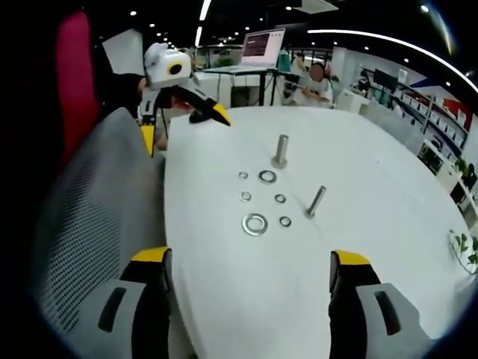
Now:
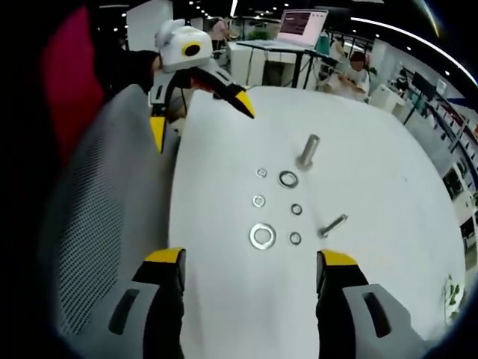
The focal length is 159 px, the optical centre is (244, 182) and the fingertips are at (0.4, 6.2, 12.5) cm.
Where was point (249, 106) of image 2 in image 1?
[225, 115]
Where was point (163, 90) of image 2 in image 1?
[151, 104]
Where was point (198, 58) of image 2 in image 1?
[179, 77]
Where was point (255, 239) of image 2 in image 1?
[248, 227]
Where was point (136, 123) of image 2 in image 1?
[125, 141]
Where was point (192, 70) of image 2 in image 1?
[174, 88]
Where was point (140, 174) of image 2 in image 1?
[133, 185]
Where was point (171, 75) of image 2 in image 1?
[157, 93]
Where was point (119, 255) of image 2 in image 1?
[116, 254]
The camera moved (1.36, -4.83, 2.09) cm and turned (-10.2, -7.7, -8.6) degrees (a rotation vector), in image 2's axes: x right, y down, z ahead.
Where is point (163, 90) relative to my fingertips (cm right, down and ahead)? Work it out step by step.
Same point in image 1: (151, 104)
Lens distortion: too large to triangulate
Estimated depth ≈ 17.0 cm
Right of the camera ≈ -11.0 cm
Down from the camera ≈ -12.7 cm
Offset = (right, down, depth) - fingertips = (-11.0, -12.7, 17.0) - (0.4, 6.2, 12.5) = (-11.4, -18.9, 4.5) cm
If I closed now, would that point be between the fingertips? no
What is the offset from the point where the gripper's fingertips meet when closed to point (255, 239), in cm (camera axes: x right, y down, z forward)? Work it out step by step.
Same point in image 1: (248, 227)
Lens distortion: small
Corrected for the turn = (248, 227) rotated by (10.2, 7.7, 8.6) degrees = (264, 200)
Disparity in y = 200 - 239 = -39 px
Pixels from centre = 200 - 182 = 18 px
Depth = (focal length × move down - pixels from centre × move ahead) / disparity = (159 × (-4.83) - 18 × 2.09) / (-39) = (-767.97 - 37.62) / (-39) = -805.59 / (-39) = 20.7 cm
Right of the camera ≈ 1.5 cm
Down from the camera ≈ 7.7 cm
Offset = (right, down, depth) - fingertips = (1.5, 7.7, 20.7) - (0.4, 6.2, 12.5) = (1.1, 1.5, 8.2) cm
If I closed now, would that point be between the fingertips? no
